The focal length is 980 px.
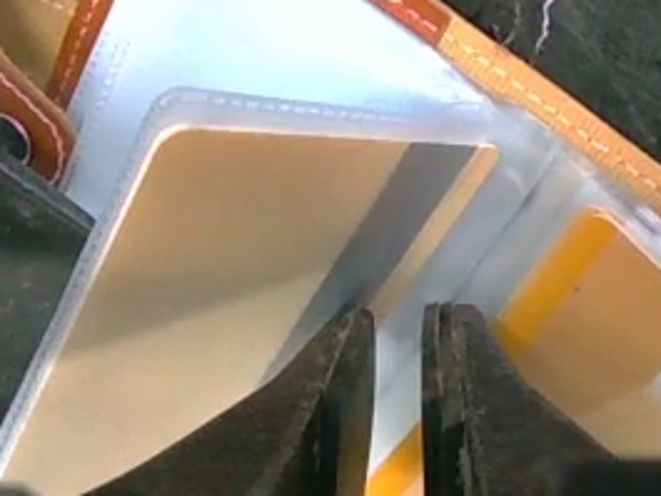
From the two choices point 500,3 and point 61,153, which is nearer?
point 500,3

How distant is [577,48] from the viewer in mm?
135

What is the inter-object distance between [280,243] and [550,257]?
4.1 centimetres

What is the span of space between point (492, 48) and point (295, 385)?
5.9 centimetres

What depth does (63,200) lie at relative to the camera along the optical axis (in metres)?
0.139

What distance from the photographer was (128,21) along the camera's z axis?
16.4 cm

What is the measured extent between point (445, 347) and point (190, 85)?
6.4cm

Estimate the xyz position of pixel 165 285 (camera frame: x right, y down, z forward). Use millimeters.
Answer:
(-20, 4, 122)

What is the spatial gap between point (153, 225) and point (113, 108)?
5.9 cm

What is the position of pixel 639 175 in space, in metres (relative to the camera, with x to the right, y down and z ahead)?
(0.043, -0.010, 0.134)

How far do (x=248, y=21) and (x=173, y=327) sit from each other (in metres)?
0.053

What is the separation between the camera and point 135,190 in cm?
11.0

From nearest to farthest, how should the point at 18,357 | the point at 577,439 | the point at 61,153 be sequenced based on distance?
1. the point at 577,439
2. the point at 18,357
3. the point at 61,153

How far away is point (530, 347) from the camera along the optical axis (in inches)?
5.70

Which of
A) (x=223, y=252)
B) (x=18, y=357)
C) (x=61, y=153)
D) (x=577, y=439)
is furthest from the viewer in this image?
(x=61, y=153)

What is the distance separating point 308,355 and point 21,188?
4.5cm

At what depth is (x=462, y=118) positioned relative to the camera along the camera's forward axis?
0.462ft

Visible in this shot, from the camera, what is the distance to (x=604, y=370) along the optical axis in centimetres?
13.9

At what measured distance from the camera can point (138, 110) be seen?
165 mm

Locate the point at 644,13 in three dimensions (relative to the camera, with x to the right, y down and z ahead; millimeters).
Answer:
(42, -32, 128)

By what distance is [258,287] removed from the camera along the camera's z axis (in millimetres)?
130

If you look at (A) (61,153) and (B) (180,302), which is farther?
(A) (61,153)

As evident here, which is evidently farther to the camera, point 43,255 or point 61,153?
point 61,153
